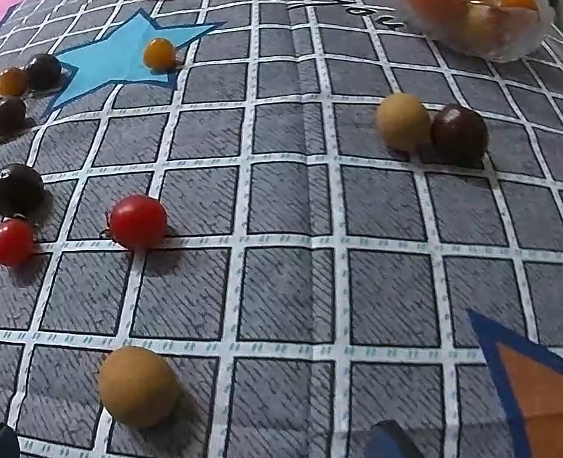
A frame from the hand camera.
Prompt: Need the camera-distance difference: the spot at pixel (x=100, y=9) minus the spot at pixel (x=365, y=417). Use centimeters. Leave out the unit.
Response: 18.5

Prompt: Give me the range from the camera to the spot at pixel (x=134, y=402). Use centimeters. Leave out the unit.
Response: 10.5

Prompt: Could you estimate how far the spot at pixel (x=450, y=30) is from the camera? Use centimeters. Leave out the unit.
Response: 22.5

